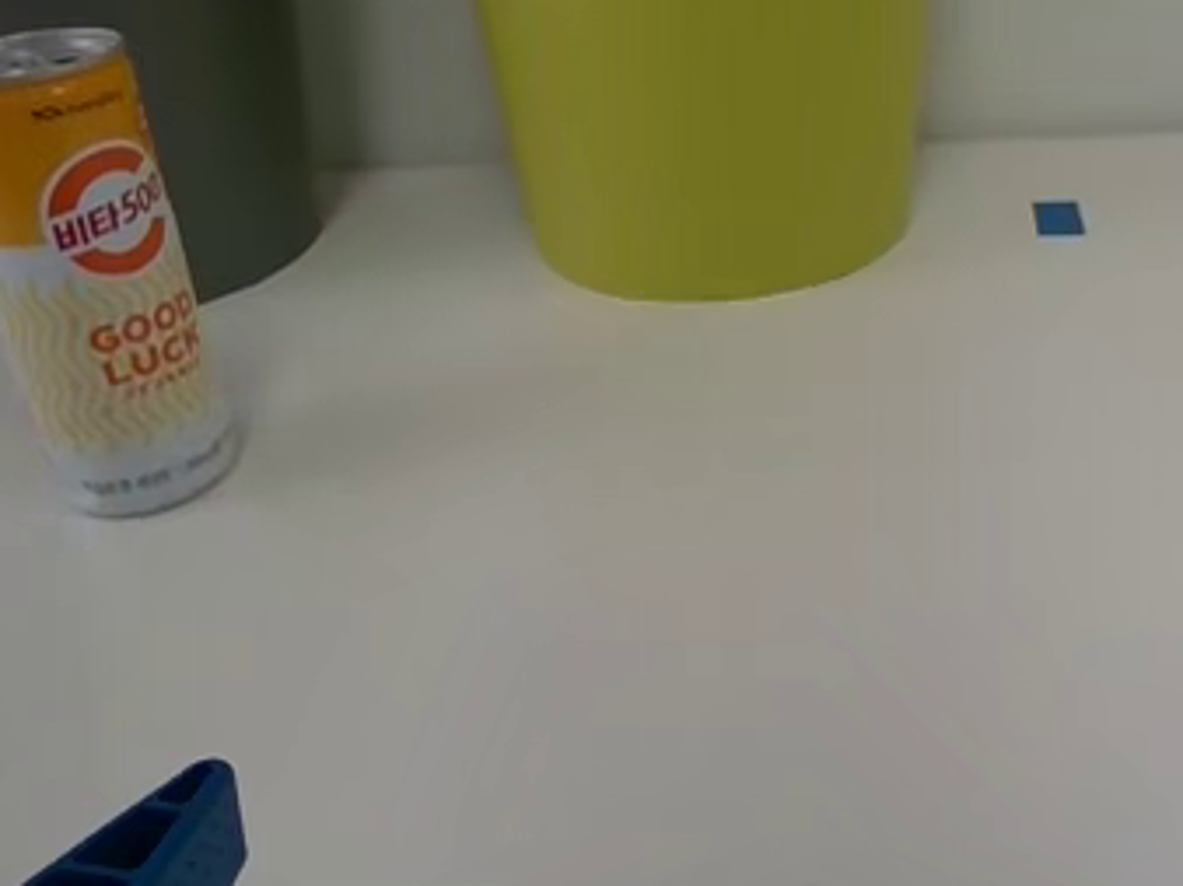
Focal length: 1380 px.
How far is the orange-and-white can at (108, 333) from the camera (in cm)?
38.8
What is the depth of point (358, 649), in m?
0.348
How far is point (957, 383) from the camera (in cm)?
45.3
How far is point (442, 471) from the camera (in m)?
0.423
